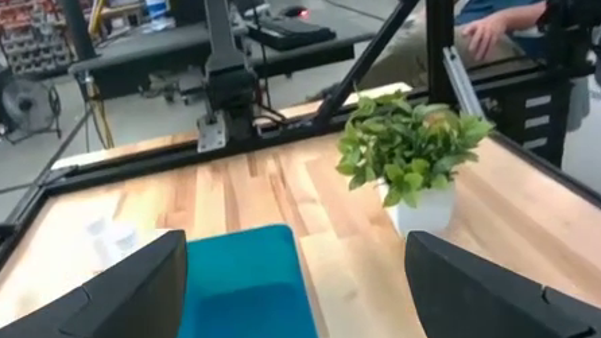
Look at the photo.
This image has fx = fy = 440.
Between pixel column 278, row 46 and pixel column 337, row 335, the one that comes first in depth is pixel column 337, row 335.
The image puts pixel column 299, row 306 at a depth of 38 cm.
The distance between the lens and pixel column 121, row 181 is 64 cm.
